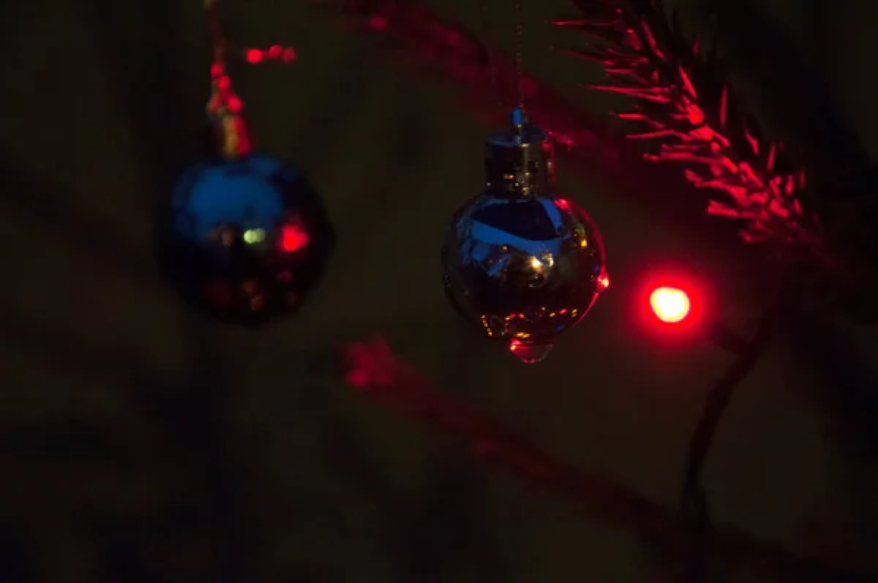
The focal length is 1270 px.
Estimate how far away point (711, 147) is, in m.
0.24
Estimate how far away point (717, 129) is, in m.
0.24
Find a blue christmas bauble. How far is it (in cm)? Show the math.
Position in the image: (245, 239)
Edges: (161, 218), (327, 258)
Size in the image = √((327 − 161)² + (258 − 218)²) = 171 px
Actual size ≈ 3.1 cm
Distance = focal length × actual size ÷ size in the image = 1270 × 3.1 ÷ 171 = 23.0 cm
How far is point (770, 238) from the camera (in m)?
0.25
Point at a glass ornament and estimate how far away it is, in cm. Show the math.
Position in the image: (524, 249)
Edges: (515, 112), (530, 361)
Size in the image = √((530 − 515)² + (361 − 112)²) = 249 px
Actual size ≈ 4.7 cm
Distance = focal length × actual size ÷ size in the image = 1270 × 4.7 ÷ 249 = 24.0 cm
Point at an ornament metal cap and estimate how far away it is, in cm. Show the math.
Position in the image: (520, 158)
Edges: (517, 197), (521, 107)
Size in the image = √((521 − 517)² + (197 − 107)²) = 90 px
Actual size ≈ 1.7 cm
Distance = focal length × actual size ÷ size in the image = 1270 × 1.7 ÷ 90 = 24.0 cm
